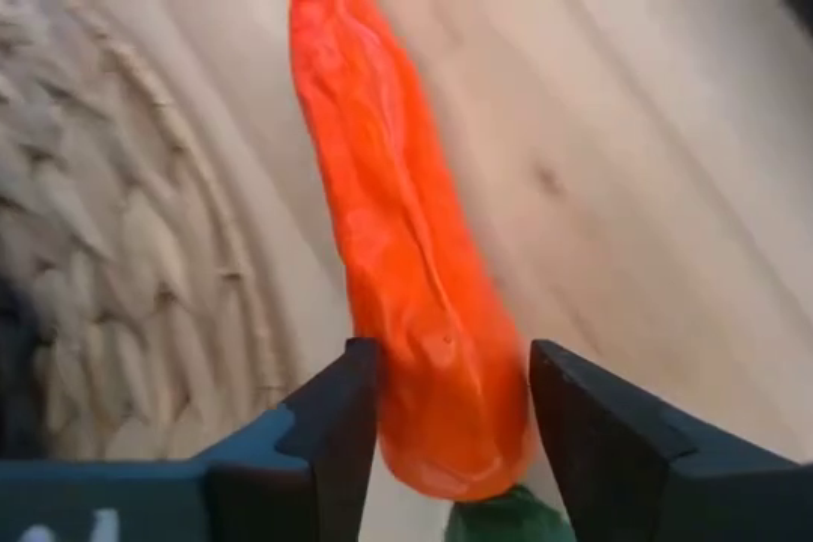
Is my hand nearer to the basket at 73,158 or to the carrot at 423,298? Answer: carrot
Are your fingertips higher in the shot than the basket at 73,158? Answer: no
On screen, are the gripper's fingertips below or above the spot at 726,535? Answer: above
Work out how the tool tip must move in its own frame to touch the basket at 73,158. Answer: left by 12.0 cm / up by 3.6 cm / forward by 6.2 cm
